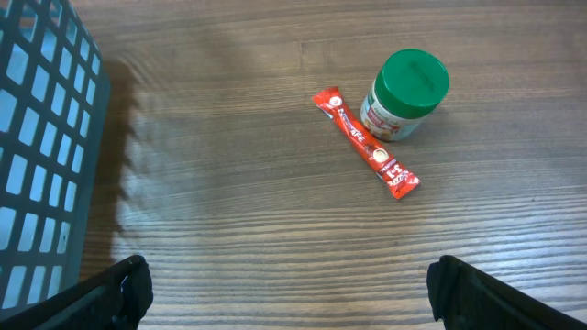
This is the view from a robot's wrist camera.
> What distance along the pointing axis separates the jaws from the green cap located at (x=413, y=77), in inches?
8.7
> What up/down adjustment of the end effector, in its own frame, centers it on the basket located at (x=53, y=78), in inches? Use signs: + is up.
+1.2
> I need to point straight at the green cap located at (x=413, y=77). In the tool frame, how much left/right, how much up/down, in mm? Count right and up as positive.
(+114, +24)
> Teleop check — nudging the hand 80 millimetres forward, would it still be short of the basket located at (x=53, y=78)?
Yes
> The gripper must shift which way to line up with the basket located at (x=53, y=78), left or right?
left
